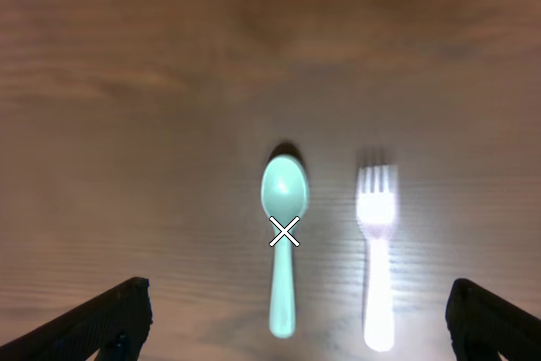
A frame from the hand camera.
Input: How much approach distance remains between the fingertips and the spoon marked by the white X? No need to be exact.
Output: around 125 millimetres
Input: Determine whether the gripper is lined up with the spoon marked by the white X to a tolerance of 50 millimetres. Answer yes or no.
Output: no
